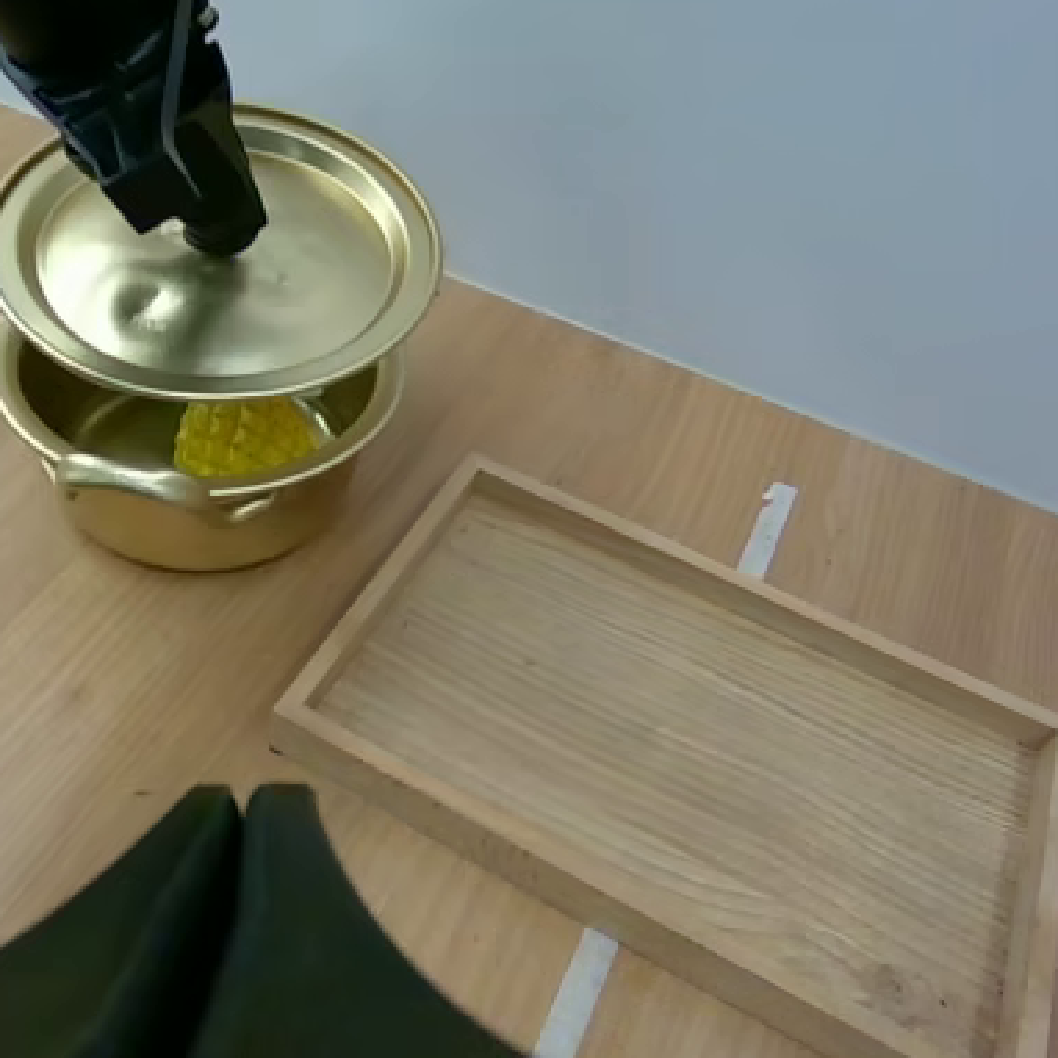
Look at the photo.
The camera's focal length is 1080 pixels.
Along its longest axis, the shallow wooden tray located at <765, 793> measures 26 cm.
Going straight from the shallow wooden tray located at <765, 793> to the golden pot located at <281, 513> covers 21 cm.
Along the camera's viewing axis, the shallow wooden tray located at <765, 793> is 39 cm out.
